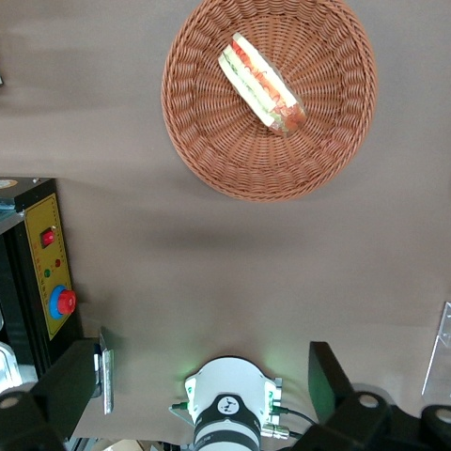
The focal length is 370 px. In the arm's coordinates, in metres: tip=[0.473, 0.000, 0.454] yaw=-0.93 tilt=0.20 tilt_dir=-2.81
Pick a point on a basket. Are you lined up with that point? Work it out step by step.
Basket: pixel (210, 160)
Going straight down, the gripper lands at: (239, 166)
Error right in the image ≈ -0.042 m
Error up in the image ≈ 0.012 m
Image right, in the arm's axes = (cos(yaw), sin(yaw)) = (cos(-0.93), sin(-0.93)) = (0.598, -0.802)
Image up, in the arm's axes = (-sin(yaw), cos(yaw)) = (0.802, 0.598)
Move = error right × image right + error up × image up = -0.042 × (0.598, -0.802) + 0.012 × (0.802, 0.598) = (-0.015, 0.041) m
Target = tip + move = (0.473, 0.000) + (-0.015, 0.041) = (0.458, 0.041) m
Distance to move = √((-0.015)² + 0.041²) = 0.044 m
Lined up (within 0.02 m)? 0.044 ≥ 0.02, so no
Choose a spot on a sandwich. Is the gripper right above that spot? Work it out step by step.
Sandwich: pixel (263, 85)
Going straight down, the gripper lands at: (239, 166)
Error right in the image ≈ 0.034 m
Error up in the image ≈ 0.116 m
Image right, in the arm's axes = (cos(yaw), sin(yaw)) = (cos(-0.93), sin(-0.93)) = (0.598, -0.802)
Image up, in the arm's axes = (-sin(yaw), cos(yaw)) = (0.802, 0.598)
Move = error right × image right + error up × image up = 0.034 × (0.598, -0.802) + 0.116 × (0.802, 0.598) = (0.113, 0.042) m
Target = tip + move = (0.473, 0.000) + (0.113, 0.042) = (0.586, 0.042) m
Distance to move = √(0.113² + 0.042²) = 0.121 m
Lined up (within 0.02 m)? 0.121 ≥ 0.02, so no
